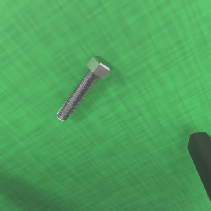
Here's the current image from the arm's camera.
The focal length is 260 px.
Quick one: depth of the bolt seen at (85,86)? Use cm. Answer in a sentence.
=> In this image, the depth of the bolt seen at (85,86) is roughly 9 cm.
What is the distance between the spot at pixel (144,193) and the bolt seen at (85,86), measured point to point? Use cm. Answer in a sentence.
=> The bolt seen at (85,86) lies at a distance from the spot at pixel (144,193) of about 8 cm.
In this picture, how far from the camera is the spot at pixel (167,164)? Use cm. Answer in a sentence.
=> Measured from the camera, the spot at pixel (167,164) is 13 cm away.
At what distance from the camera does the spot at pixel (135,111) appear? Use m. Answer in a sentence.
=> From the lens, the spot at pixel (135,111) is about 0.11 m away.
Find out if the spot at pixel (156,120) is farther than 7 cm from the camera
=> yes
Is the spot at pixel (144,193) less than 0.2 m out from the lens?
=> yes
